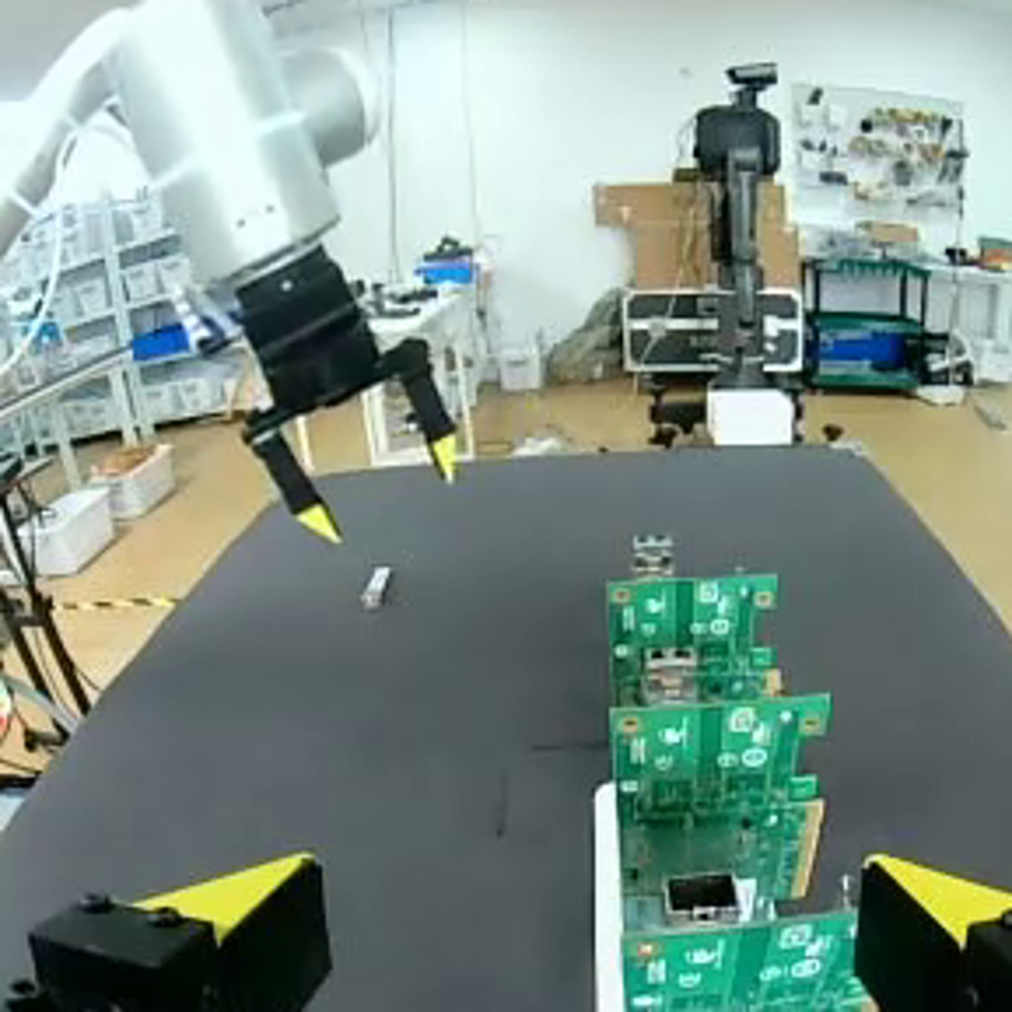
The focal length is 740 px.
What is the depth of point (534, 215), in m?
3.89
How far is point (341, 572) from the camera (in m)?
0.61
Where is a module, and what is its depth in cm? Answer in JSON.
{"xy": [747, 1003], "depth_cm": 16.0}
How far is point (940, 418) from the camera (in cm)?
341.4
